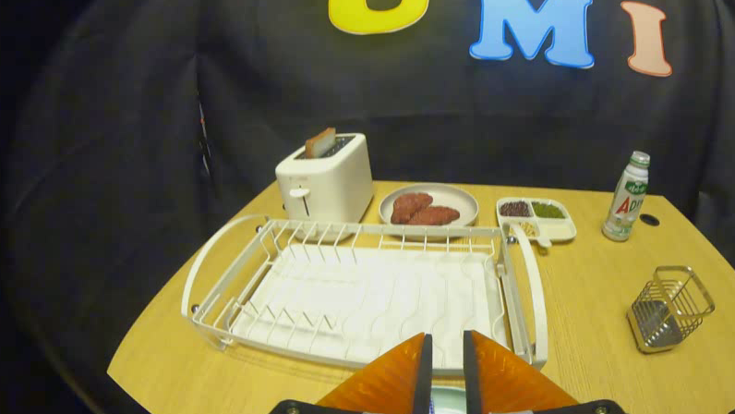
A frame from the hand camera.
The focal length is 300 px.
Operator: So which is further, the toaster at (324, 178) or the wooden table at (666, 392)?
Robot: the toaster
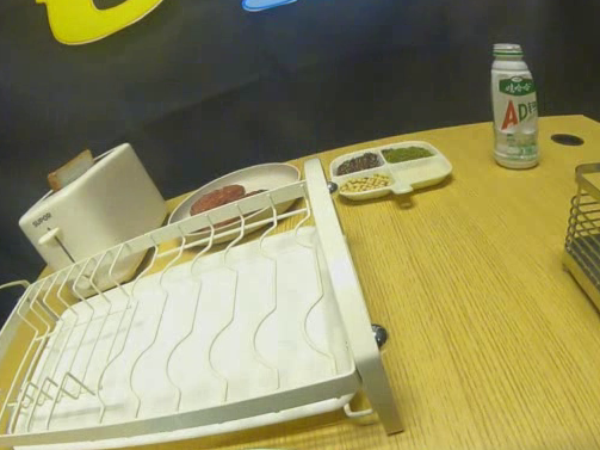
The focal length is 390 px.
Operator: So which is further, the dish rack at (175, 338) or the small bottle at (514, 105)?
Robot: the small bottle
